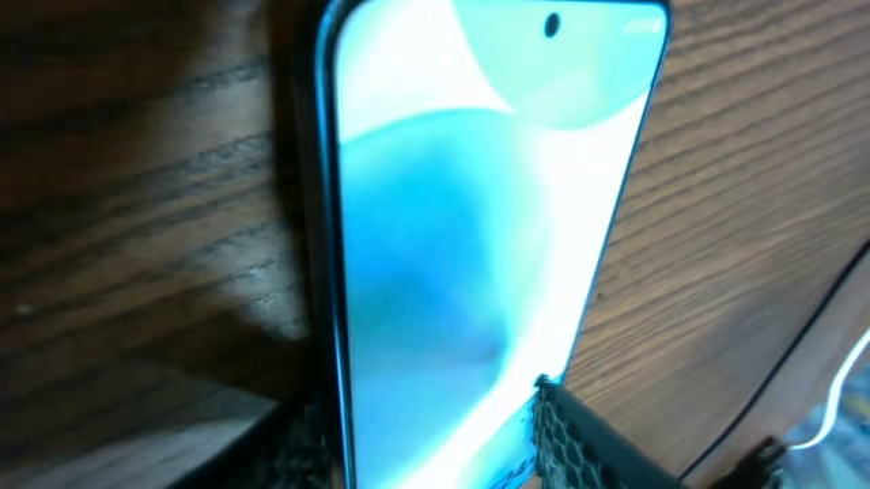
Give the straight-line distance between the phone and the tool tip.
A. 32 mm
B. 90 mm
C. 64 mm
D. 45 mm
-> C.
